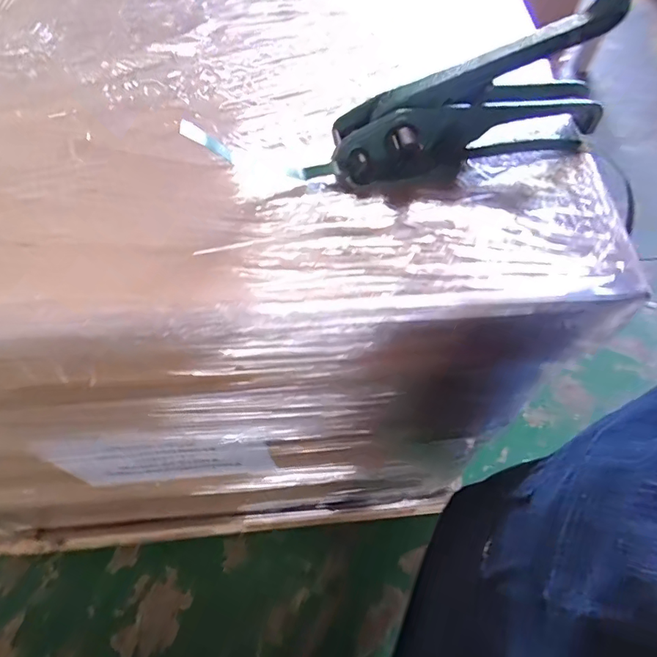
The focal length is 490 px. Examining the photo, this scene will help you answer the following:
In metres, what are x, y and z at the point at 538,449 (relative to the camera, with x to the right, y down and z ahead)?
(0.584, 0.336, 1.357)

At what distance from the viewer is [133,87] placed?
0.526 metres

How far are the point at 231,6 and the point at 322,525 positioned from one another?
1.080 meters

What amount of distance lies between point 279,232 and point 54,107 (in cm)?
29.9

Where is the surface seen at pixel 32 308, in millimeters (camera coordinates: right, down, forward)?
(-237, -17, 394)

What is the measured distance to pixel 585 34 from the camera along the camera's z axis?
0.405m

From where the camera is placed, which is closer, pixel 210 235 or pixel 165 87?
pixel 210 235

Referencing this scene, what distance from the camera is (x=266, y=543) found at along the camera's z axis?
48.37 inches

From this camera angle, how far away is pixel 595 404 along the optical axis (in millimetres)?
1434

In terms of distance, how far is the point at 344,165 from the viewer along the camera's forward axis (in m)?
0.453

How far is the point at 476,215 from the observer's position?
43.0 centimetres

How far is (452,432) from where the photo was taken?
69.3cm

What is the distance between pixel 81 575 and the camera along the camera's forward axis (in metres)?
1.194

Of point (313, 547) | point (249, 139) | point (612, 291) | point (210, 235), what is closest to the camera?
point (612, 291)

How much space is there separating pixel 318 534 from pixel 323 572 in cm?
8.6

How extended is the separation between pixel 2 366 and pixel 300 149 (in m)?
0.326

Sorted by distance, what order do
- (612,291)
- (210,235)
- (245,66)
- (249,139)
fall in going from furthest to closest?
1. (245,66)
2. (249,139)
3. (210,235)
4. (612,291)

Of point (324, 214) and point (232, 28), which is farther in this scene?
point (232, 28)

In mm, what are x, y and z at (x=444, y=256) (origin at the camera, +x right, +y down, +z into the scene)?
(98, -61, 409)

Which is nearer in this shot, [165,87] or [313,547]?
[165,87]

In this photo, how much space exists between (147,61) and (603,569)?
2.047ft

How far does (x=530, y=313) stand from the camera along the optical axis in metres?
0.383

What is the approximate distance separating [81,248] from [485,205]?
0.361 metres
